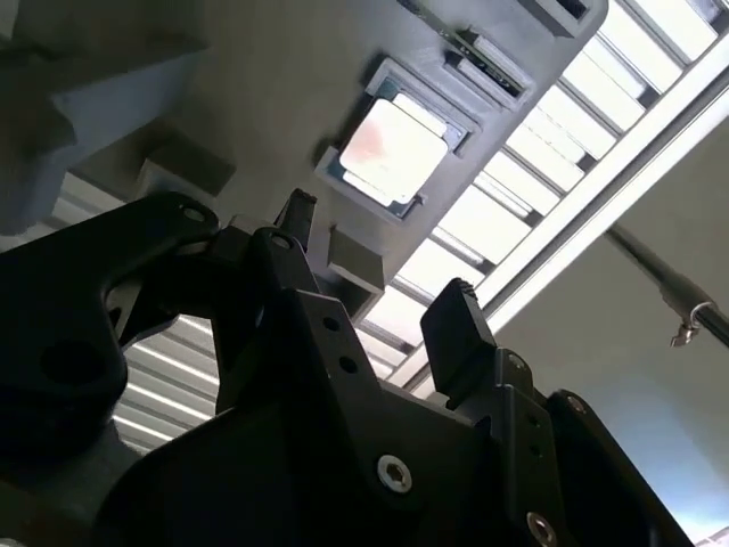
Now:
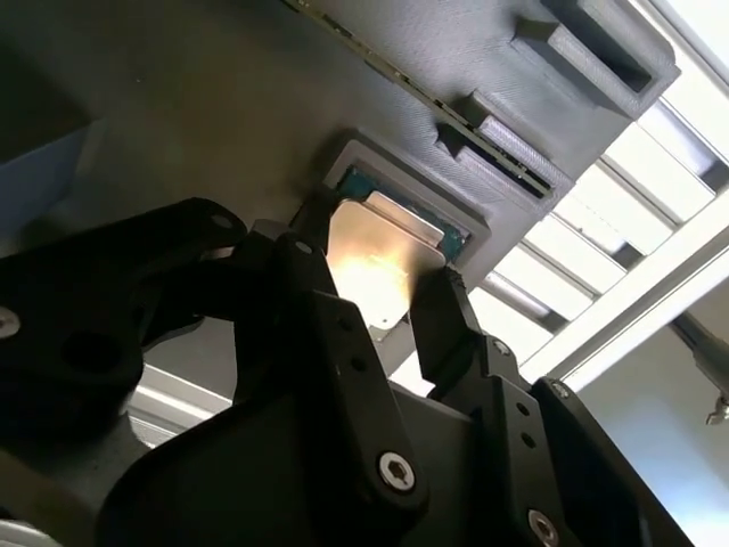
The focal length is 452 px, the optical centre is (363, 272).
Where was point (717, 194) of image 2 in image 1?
[647, 109]
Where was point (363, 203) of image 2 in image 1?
[392, 102]
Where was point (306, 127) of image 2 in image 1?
[353, 51]
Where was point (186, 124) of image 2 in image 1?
[269, 48]
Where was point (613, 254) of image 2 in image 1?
[576, 163]
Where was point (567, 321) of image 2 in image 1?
[542, 217]
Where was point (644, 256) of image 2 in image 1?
[597, 161]
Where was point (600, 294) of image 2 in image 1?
[566, 193]
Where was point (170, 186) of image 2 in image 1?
[253, 95]
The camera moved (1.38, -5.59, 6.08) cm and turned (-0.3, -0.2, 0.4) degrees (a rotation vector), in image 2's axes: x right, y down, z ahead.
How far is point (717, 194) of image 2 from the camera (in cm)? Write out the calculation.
Same point in image 1: (647, 109)
Lens distortion: small
Without the rotation = (647, 109) rotated by (0.3, 0.2, -0.4) degrees = (649, 104)
Parallax in y = 104 - 194 = -90 px
Pixels from centre = 104 - 272 = -168 px
Depth = (focal length * move down - pixels from centre * move ahead) / parallax = (452 * (-5.59) - (-168) * 6.08) / (-90) = (-2526.68 - (-1021.44)) / (-90) = -1505.24 / (-90) = 16.7 cm
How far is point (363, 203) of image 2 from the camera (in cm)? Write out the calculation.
Same point in image 1: (392, 102)
Lens distortion: small
Without the rotation = (392, 102) rotated by (0.3, 0.2, -0.4) degrees = (392, 99)
Parallax in y = 99 - 203 = -104 px
Pixels from centre = 99 - 272 = -173 px
Depth = (focal length * move down - pixels from centre * move ahead) / parallax = (452 * (-5.59) - (-173) * 6.08) / (-104) = (-2526.68 - (-1051.84)) / (-104) = -1474.84 / (-104) = 14.2 cm
